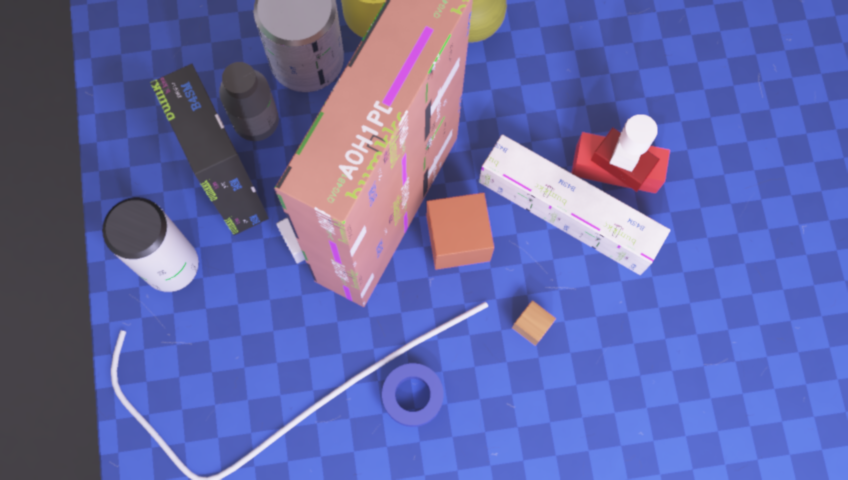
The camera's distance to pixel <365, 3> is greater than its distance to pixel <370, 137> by 25.9cm.
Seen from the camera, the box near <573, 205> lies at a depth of 93.0cm.
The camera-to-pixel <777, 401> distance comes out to 93.5cm.
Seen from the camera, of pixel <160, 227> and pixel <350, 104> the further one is pixel <160, 227>.
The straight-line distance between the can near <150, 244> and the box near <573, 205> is 37.4cm.
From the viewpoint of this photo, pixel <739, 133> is 100.2cm away.
